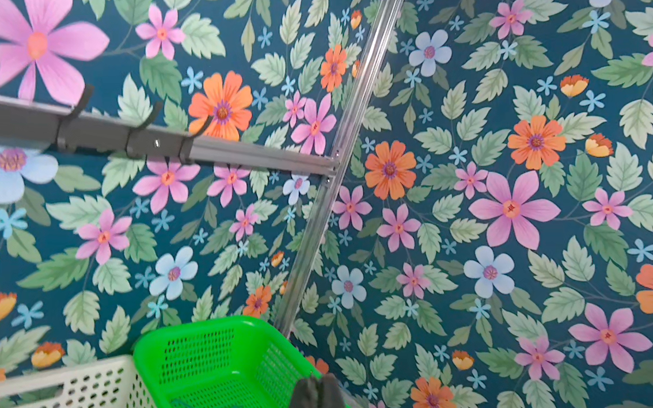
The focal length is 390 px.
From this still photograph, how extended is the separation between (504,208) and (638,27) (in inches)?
13.57

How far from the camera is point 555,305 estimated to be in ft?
2.246

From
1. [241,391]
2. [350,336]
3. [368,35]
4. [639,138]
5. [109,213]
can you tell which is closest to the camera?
[109,213]

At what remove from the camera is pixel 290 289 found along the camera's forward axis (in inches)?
37.54

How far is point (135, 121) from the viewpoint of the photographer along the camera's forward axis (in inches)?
18.98

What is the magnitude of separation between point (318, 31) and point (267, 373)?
1.955ft

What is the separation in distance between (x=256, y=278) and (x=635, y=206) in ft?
2.275

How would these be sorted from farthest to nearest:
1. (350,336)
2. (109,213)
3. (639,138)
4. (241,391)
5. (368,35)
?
(350,336)
(368,35)
(241,391)
(639,138)
(109,213)

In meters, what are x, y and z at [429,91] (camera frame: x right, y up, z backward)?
(0.216, 0.222, -0.800)

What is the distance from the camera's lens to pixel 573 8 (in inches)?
25.97

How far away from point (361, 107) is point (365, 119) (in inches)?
1.11

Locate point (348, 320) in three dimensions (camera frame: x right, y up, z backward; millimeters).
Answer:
(48, -248, -902)

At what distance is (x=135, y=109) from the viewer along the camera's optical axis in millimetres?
477

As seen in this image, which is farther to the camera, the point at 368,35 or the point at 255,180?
the point at 368,35

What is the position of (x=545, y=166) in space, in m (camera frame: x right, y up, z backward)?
(0.390, 0.065, -0.689)

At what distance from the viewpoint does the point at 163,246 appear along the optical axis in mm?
606

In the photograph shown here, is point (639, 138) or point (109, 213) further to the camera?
point (639, 138)

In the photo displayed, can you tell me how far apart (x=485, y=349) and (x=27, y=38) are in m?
0.810

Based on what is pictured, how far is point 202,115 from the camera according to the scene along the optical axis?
1.841ft

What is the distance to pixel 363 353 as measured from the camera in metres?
0.880

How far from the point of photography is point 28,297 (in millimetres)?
472

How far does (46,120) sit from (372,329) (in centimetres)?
70.6

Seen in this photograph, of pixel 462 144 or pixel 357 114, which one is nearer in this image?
pixel 462 144
